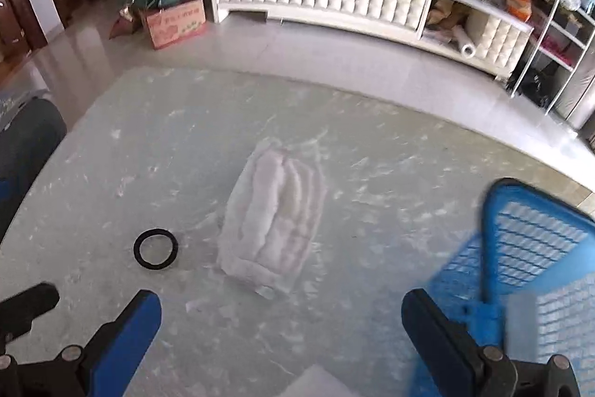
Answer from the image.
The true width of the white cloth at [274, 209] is 9.4 cm.
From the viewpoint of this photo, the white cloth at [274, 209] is 28.4 cm away.
